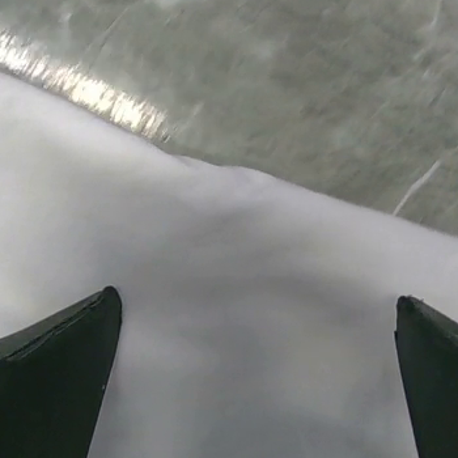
How far apart sideways are the gripper tips and the white cloth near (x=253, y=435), and in what direction (cm)? Tell me briefly. Answer: For the white cloth: 0.2 centimeters left.
Can you tell how far the white cloth is from the camera (cm)? Tell me briefly. Answer: The white cloth sits about 18.2 centimeters away.
